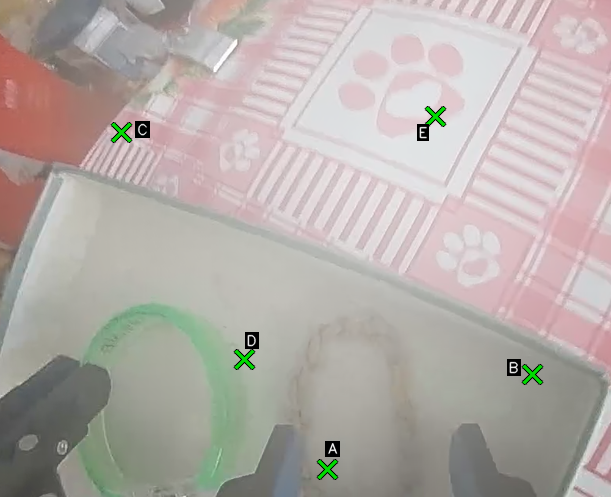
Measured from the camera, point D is six inches away.
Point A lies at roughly five inches from the camera.
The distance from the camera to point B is five inches.
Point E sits six inches from the camera.
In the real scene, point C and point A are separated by seven inches, point to point.
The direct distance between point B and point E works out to four inches.
